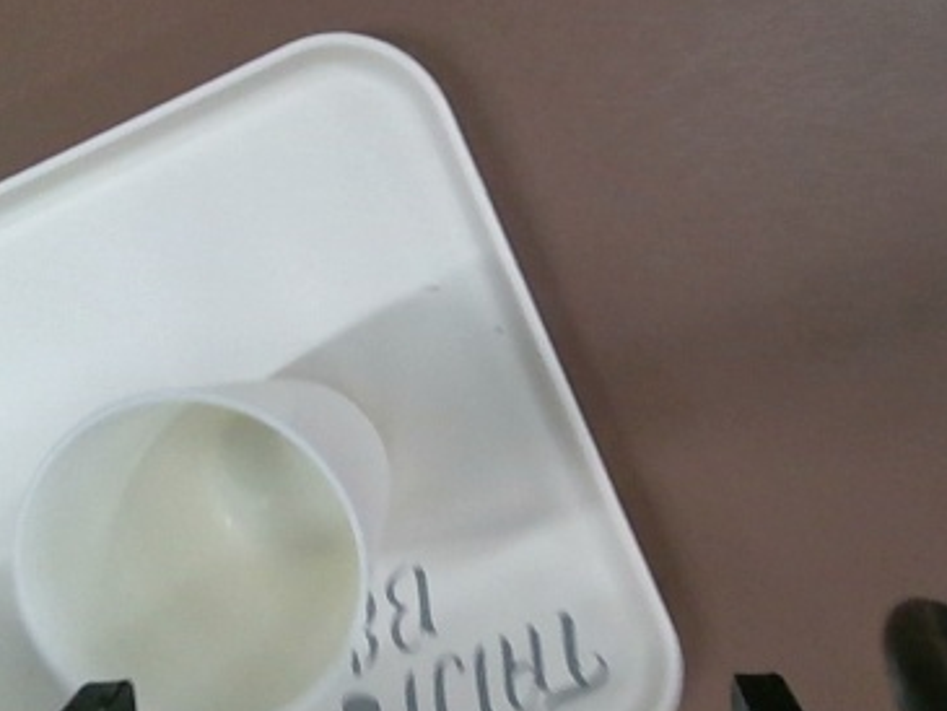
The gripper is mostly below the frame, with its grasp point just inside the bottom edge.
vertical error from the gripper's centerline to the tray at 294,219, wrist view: 3 inches up
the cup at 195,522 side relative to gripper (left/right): left
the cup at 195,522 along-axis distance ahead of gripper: 5 inches
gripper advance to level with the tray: 5 inches
